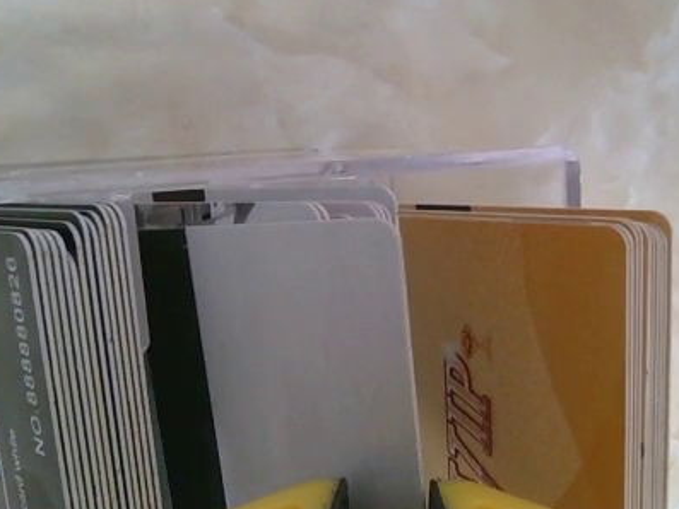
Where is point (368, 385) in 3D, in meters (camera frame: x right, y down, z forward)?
(0.004, 0.016, 0.084)

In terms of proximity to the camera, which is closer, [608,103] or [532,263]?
[532,263]

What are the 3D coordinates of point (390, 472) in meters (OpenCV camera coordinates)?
(0.007, 0.028, 0.087)

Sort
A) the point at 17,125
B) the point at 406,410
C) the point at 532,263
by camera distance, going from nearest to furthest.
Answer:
the point at 406,410 < the point at 532,263 < the point at 17,125

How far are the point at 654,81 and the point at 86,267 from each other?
0.164m

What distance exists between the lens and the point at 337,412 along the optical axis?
87 millimetres

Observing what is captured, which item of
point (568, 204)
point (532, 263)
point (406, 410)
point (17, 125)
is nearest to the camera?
point (406, 410)

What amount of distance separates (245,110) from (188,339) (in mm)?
67

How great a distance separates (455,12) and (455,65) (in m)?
0.013

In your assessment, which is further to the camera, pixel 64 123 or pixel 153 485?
pixel 64 123

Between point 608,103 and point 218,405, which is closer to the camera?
point 218,405

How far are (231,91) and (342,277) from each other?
0.077 metres

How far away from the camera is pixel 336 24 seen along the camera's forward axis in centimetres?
15.2

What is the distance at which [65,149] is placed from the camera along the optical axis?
0.446 feet

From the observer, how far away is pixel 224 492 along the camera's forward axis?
0.330 ft

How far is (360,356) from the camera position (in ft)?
0.275

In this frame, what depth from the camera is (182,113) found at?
0.143 m

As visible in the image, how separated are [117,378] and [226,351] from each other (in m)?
0.015

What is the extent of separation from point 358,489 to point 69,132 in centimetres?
9.1

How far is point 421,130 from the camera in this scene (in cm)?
16.3

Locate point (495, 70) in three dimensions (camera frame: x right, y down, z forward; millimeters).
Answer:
(39, -46, 168)

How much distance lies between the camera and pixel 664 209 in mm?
194

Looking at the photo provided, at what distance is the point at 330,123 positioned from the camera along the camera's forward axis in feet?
0.506
